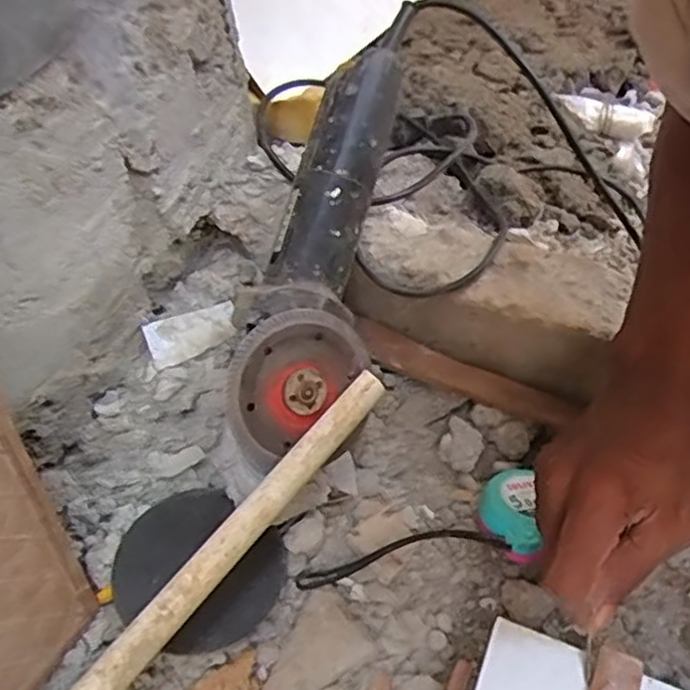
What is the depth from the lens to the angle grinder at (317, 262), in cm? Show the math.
Edges: (408, 7), (265, 473)
True span across the line of sight ≈ 33.2 cm
Apparent span = √((408 - 265)² + (473 - 7)²) = 487 px
Focal length ≈ 700 px
Depth = focal length · true span / apparent span = 700 · 33.2 / 487 = 47.7 cm
